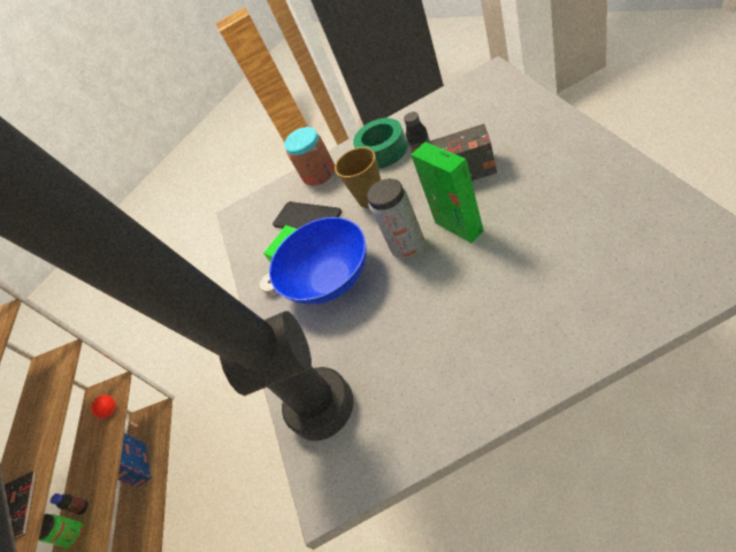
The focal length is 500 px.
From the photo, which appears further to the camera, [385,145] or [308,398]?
[385,145]

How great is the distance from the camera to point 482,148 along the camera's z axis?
37.14 inches

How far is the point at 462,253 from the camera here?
2.954 feet

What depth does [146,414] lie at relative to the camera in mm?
2082

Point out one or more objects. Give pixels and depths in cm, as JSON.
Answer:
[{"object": "box", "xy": [449, 191], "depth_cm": 82.8}, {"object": "cup", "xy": [354, 166], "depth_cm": 105.0}, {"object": "jar", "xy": [396, 217], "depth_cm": 85.0}]

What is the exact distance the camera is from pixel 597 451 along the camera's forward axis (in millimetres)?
1436

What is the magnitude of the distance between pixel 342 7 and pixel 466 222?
151.1cm

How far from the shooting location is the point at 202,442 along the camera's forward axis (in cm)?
191.7

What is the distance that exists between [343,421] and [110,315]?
2198 mm

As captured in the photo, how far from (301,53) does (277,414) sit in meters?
1.827

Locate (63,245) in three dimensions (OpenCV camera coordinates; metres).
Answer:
(-0.217, -0.022, 0.363)

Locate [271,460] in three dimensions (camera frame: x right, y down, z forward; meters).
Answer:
(-0.337, 0.647, 1.772)

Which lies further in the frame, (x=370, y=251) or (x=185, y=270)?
(x=370, y=251)

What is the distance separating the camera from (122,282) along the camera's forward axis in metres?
0.415

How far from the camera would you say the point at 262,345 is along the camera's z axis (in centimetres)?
60.5

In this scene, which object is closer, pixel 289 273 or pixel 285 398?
pixel 285 398

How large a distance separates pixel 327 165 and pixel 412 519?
1.062 metres

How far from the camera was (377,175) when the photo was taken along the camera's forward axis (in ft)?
3.315
